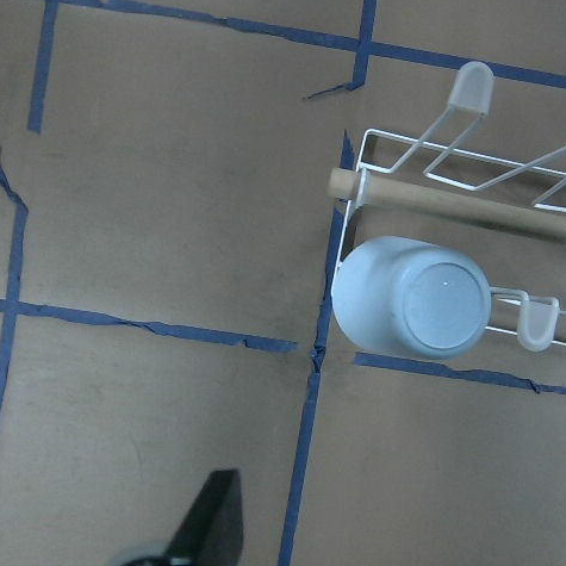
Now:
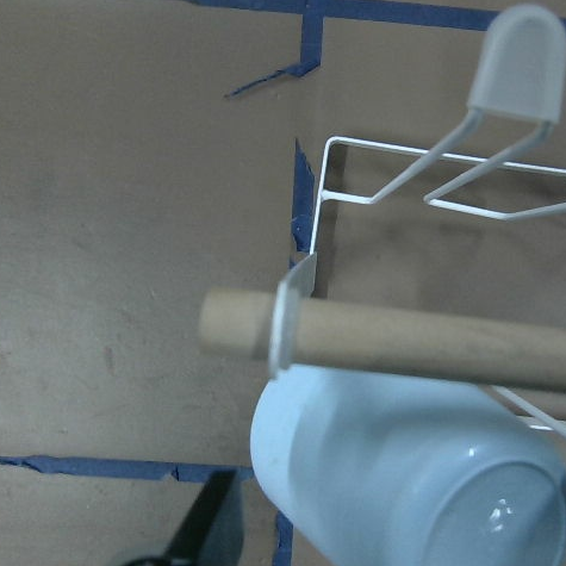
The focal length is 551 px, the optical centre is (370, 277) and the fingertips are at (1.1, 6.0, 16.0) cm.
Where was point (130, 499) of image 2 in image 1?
[212, 357]
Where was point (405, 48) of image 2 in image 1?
[418, 77]
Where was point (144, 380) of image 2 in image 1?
[232, 277]
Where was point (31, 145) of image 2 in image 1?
[176, 121]
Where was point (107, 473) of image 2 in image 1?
[200, 337]
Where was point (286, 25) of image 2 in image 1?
[345, 58]
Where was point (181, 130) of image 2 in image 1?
[273, 119]
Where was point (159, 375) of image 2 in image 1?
[242, 275]
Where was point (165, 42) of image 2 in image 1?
[268, 63]
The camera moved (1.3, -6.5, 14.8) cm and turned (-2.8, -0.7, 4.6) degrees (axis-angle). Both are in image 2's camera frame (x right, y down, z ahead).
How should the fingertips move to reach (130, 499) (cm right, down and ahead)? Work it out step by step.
Match in image 1: (212, 357)
Lens distortion: small
Corrected for the turn = (212, 357) rotated by (2.8, 0.7, -4.6) degrees = (226, 341)
Disparity in y = 341 - 499 = -158 px
Pixels from centre = 341 - 277 = 64 px
Depth = (focal length * move down - pixels from centre * move ahead) / disparity = (551 * (-6.5) - 64 * 14.8) / (-158) = (-3581.5 - 947.2) / (-158) = -4528.7 / (-158) = 28.7 cm
Right of the camera = (x - centre x) * depth / focal length = (130 - 370) * 28.7 / 551 = -12.5 cm
Down from the camera = (y - centre y) * depth / focal length = (499 - 277) * 28.7 / 551 = 11.6 cm
From the fingertips = (right, down, depth) - fingertips = (-12.5, 11.6, 28.7) - (1.1, 6.0, 16.0) = (-13.6, 5.6, 12.7) cm
Would closing now pinch that exact spot? no
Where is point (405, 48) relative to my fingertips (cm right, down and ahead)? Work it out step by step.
Match in image 1: (418, 77)
Lens distortion: small
Corrected for the turn = (418, 77) rotated by (2.8, 0.7, -4.6) degrees = (408, 42)
Disparity in y = 42 - 48 = -6 px, too small to triangulate
Depth: about 26.9 cm
Right of the camera = (x - centre x) * depth / focal length = (405 - 370) * 26.9 / 551 = 1.7 cm
Down from the camera = (y - centre y) * depth / focal length = (48 - 277) * 26.9 / 551 = -11.2 cm
From the fingertips = (right, down, depth) - fingertips = (1.7, -11.2, 26.9) - (1.1, 6.0, 16.0) = (0.6, -17.2, 10.9) cm
Would closing now pinch that exact spot? no
